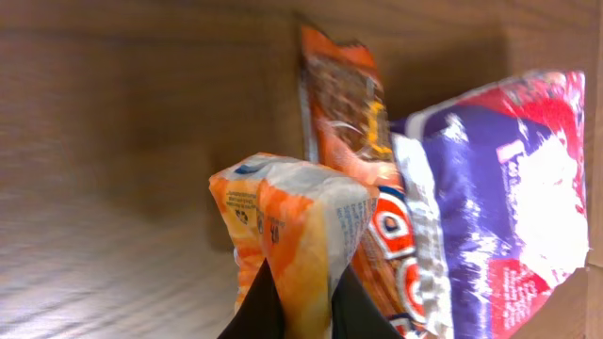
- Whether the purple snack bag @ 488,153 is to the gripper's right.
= Yes
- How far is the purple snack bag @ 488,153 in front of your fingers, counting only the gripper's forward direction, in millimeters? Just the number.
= 56
